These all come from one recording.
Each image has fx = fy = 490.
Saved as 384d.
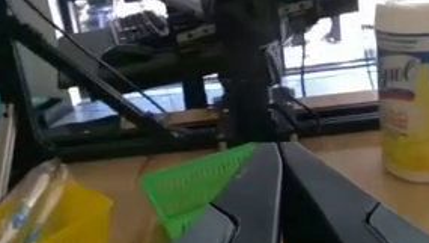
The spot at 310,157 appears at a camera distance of 9.7cm.
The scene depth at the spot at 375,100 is 77.9cm.
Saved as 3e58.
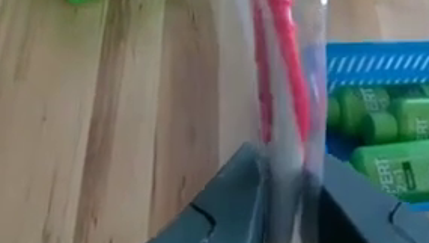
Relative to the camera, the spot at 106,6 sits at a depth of 37.4cm.
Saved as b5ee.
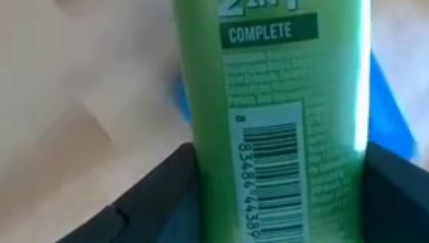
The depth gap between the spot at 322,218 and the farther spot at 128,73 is 17.8cm.
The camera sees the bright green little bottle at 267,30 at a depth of 8.0cm.
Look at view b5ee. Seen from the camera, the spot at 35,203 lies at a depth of 25.9cm.
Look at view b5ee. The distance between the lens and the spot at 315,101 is 8.4cm.
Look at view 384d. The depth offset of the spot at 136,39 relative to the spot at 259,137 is 39.5cm.
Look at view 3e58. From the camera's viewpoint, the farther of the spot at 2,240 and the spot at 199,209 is the spot at 2,240.
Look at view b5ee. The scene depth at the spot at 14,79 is 23.8cm.
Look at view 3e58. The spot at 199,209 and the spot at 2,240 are 25.8cm apart.
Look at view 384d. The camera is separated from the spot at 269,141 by 72.8cm.
